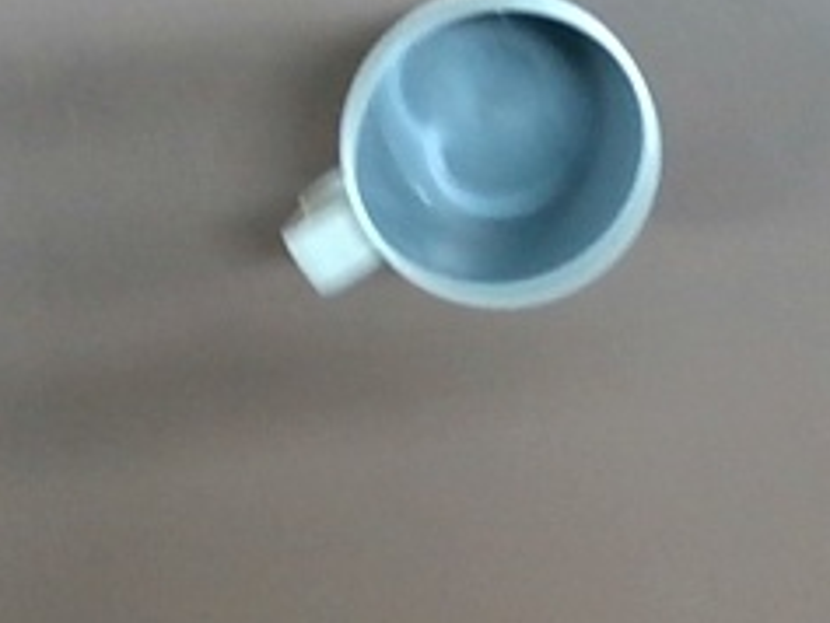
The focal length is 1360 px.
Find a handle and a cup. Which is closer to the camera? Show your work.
Handle: pixel (323, 239), depth ≈ 38.3 cm
Cup: pixel (495, 141), depth ≈ 44.7 cm
Compare the depths: 38.3 < 44.7
Closer to the camera: handle
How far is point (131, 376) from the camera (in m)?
0.47
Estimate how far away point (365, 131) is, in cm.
38.2
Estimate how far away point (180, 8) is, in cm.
43.8
